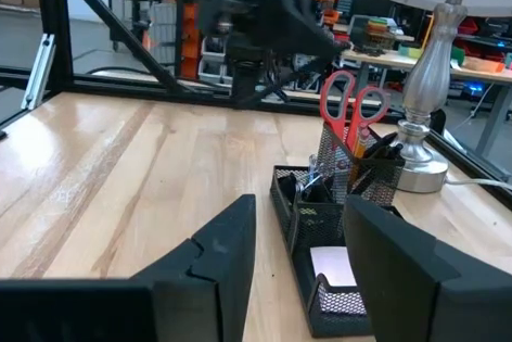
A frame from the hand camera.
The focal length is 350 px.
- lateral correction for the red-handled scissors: right: 10 cm
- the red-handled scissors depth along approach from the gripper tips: 29 cm
